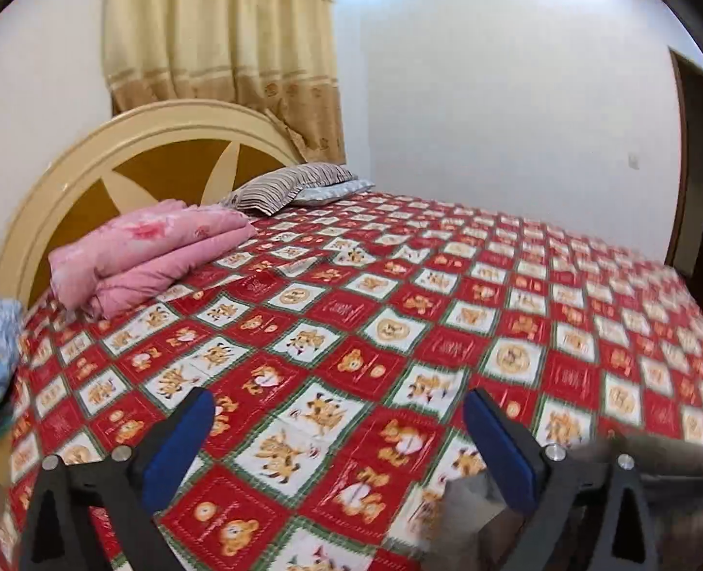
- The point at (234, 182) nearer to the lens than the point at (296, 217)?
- Nope.
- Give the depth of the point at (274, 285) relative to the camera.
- Approx. 0.566 m.
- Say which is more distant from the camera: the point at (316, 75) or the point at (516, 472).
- The point at (316, 75).
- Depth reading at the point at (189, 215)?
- Approx. 0.663 m.
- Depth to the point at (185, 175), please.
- Approx. 1.033 m.
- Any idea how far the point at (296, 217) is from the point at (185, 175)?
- Approx. 0.531 m.
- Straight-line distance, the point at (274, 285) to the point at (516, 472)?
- Approx. 0.543 m.
